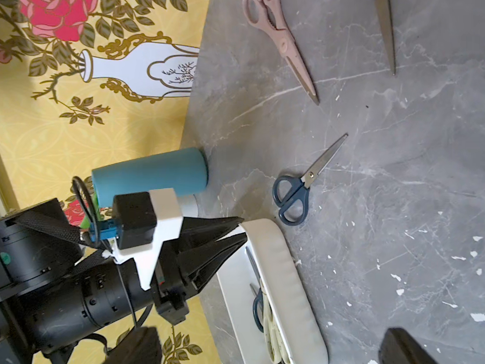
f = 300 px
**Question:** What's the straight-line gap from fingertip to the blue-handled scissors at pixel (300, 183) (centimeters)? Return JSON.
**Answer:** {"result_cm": 30.8}

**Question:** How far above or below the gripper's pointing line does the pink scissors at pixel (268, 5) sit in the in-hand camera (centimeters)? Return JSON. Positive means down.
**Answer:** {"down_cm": -9.9}

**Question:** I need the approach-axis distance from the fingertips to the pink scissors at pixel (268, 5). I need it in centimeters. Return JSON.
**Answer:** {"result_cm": 38.9}

